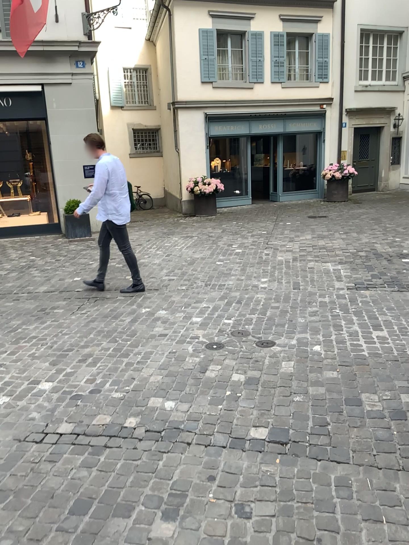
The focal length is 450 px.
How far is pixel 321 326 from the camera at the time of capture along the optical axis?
4062 mm

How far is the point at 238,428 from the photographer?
268 centimetres

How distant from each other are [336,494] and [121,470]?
3.53 feet

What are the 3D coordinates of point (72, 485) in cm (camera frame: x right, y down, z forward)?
(-65, 109, 226)

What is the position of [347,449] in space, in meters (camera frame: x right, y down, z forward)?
(0.77, 0.98, 2.44)

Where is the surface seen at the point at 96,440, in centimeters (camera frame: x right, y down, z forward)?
(-62, 101, 263)

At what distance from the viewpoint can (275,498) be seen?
2115 millimetres

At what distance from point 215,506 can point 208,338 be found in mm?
1917

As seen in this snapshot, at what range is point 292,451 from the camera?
2.45 metres

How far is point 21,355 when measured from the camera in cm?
379

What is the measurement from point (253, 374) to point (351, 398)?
69cm

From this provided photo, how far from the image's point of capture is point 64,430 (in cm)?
275

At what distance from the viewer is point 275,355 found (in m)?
3.54

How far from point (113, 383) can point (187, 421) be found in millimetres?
750

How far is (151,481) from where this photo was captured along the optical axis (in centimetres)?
227

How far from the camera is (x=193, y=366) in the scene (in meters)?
3.44

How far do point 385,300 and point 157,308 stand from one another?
234 centimetres
